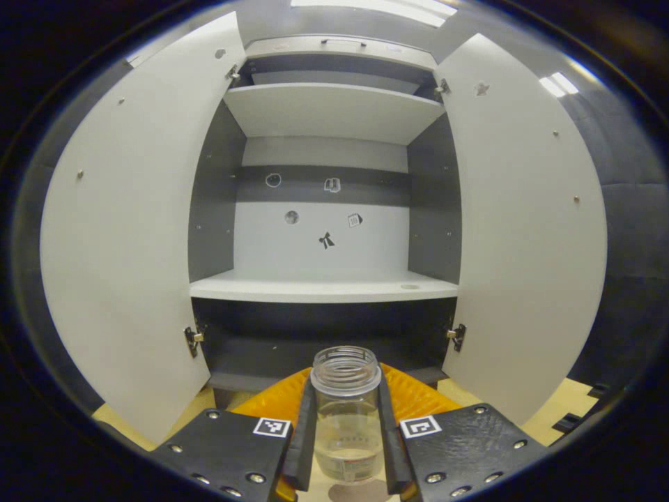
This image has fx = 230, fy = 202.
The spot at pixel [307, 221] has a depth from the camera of 0.624 m.
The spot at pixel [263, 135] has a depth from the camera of 0.595 m.
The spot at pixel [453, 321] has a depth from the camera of 0.378 m.
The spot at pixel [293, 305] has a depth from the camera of 0.600 m.
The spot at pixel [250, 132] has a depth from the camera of 0.561 m.
